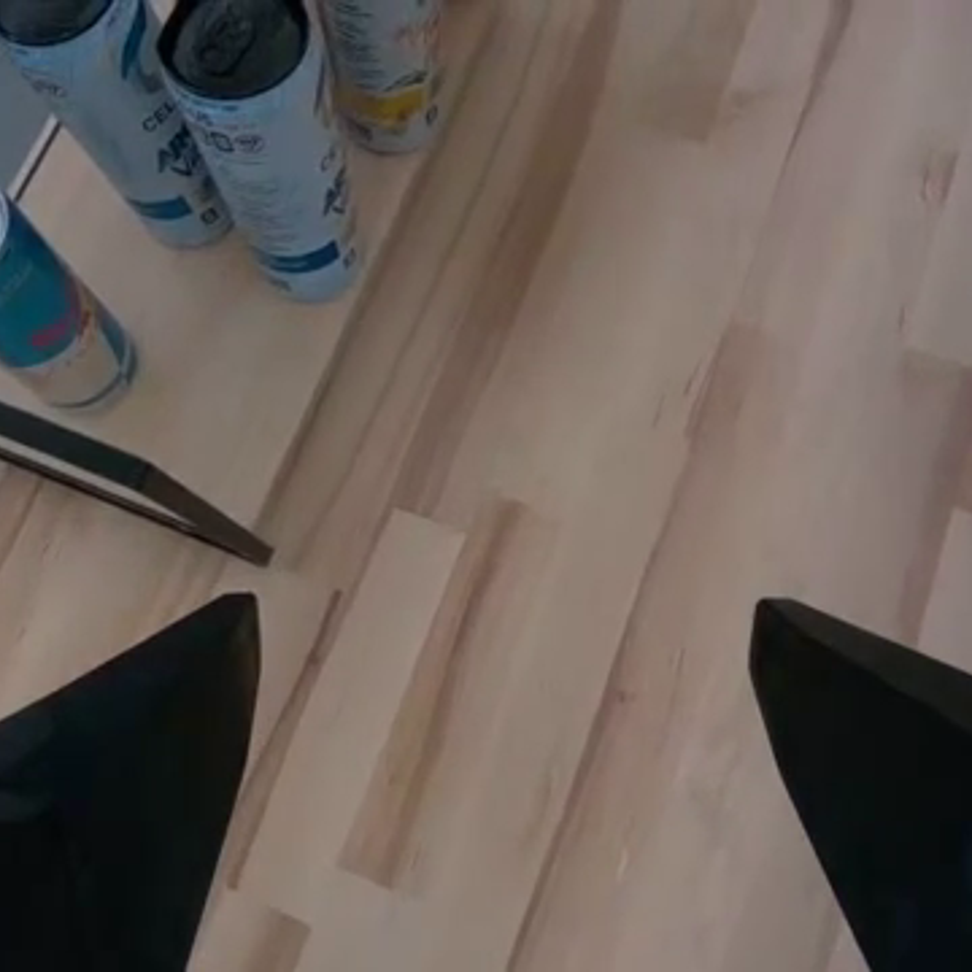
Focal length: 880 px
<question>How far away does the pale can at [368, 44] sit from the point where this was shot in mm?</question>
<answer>389</answer>
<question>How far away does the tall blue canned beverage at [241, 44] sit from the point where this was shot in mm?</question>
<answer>301</answer>
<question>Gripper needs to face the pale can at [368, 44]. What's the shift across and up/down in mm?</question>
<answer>left 47, up 112</answer>
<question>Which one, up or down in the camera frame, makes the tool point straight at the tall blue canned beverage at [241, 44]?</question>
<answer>up</answer>
